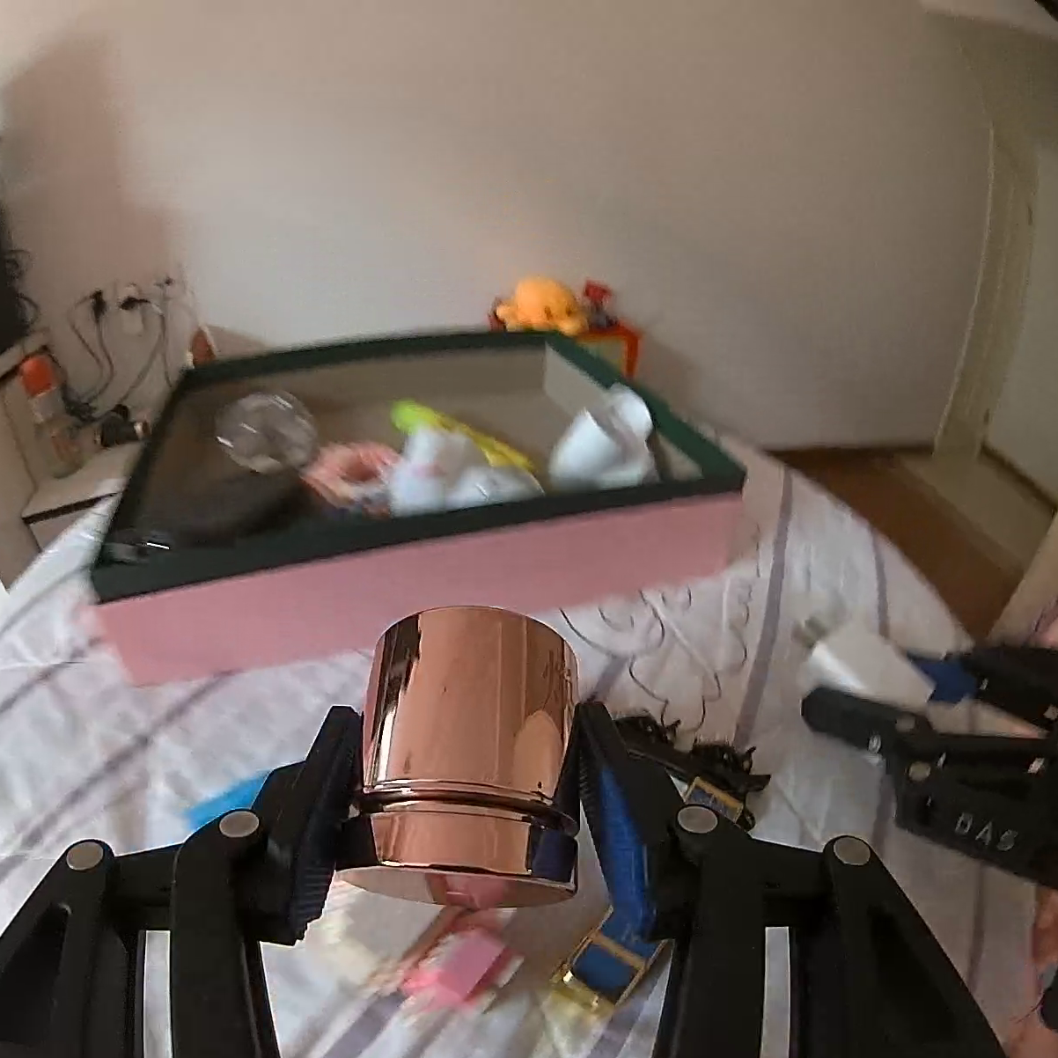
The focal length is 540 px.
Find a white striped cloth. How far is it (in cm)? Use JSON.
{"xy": [46, 753], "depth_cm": 15.9}
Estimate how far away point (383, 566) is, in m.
0.191
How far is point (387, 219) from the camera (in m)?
1.019
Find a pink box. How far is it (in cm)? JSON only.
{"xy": [290, 593], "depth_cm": 18.7}
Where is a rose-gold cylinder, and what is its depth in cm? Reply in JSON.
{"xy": [466, 804], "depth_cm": 8.4}
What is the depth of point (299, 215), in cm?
95.5
